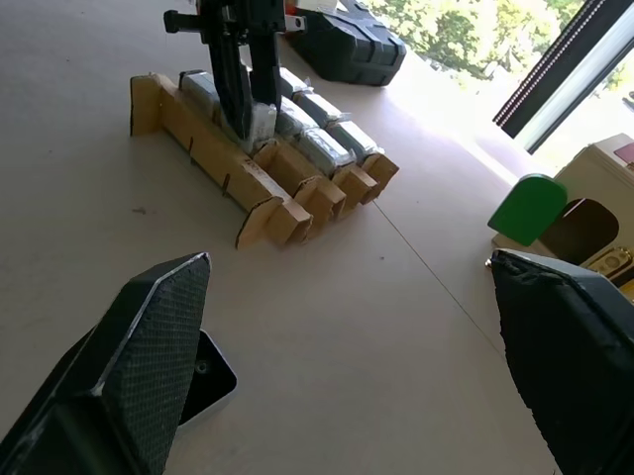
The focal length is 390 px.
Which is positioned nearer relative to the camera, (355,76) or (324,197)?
(324,197)

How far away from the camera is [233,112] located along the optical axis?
11.02 inches

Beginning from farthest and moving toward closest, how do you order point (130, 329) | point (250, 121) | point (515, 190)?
point (515, 190)
point (250, 121)
point (130, 329)

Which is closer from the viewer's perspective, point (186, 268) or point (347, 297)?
point (186, 268)

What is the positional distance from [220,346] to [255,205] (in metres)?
0.096

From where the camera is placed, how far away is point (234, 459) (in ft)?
0.642

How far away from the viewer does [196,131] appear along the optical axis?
298mm

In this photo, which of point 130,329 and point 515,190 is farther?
point 515,190

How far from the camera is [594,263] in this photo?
35.8cm

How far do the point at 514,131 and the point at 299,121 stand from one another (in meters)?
0.706

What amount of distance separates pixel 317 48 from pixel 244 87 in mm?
290

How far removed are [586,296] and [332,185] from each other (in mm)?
259

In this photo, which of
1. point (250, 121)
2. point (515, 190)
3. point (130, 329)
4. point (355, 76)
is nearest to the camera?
point (130, 329)

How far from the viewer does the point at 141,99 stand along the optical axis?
29.5 cm

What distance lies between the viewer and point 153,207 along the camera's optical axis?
11.39 inches

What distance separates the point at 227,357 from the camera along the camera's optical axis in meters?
0.230

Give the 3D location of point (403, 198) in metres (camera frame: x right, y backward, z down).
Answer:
(0.096, -0.415, -0.043)

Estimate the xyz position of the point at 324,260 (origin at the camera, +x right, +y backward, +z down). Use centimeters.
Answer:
(0.9, -31.5, 1.8)

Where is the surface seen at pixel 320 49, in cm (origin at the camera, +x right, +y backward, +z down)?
(0.9, -51.2, -24.9)

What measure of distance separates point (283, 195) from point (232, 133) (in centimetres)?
6.3

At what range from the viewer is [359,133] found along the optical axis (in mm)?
359

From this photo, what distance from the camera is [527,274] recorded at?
0.082 meters

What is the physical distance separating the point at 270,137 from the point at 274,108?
2.3 cm
